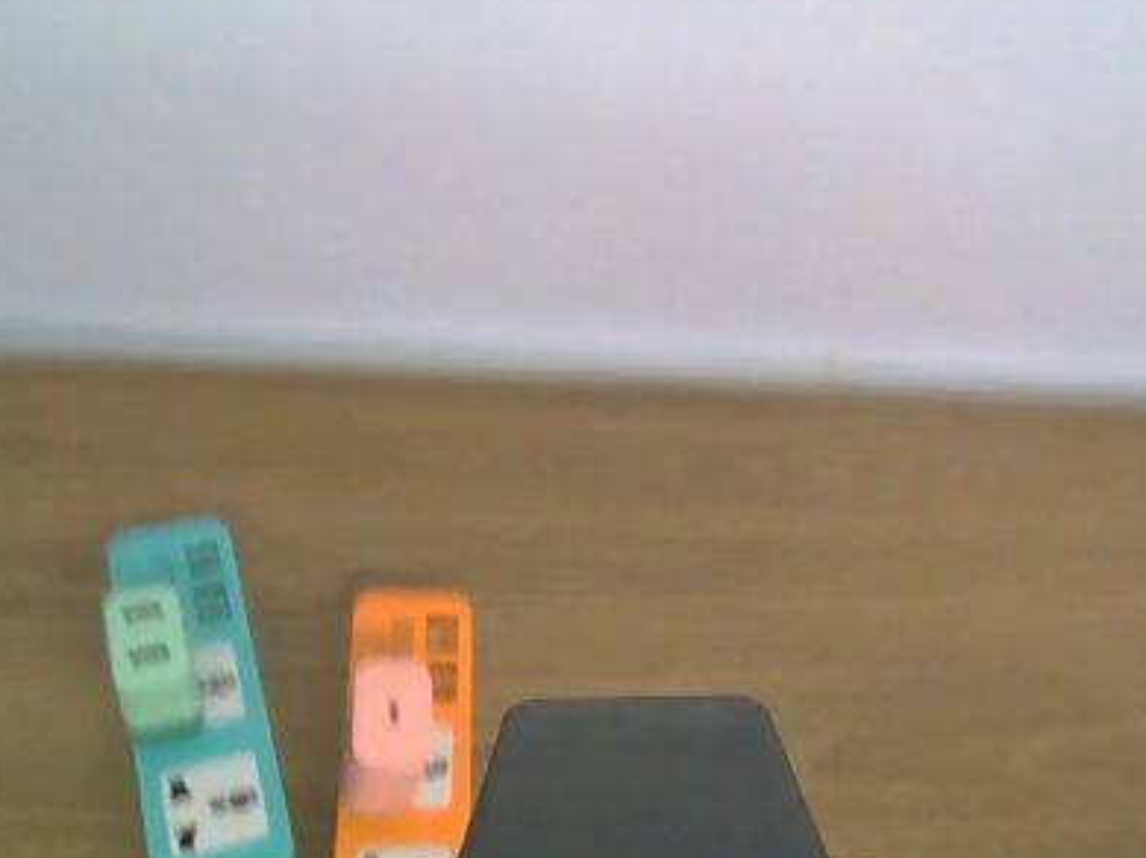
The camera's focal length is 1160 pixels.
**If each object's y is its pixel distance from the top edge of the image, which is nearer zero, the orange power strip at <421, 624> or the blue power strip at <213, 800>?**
the orange power strip

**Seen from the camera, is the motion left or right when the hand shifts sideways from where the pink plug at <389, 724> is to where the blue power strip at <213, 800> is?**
left

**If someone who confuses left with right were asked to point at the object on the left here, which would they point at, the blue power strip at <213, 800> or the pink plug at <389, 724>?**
the pink plug

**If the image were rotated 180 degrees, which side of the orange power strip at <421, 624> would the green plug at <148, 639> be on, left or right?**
right

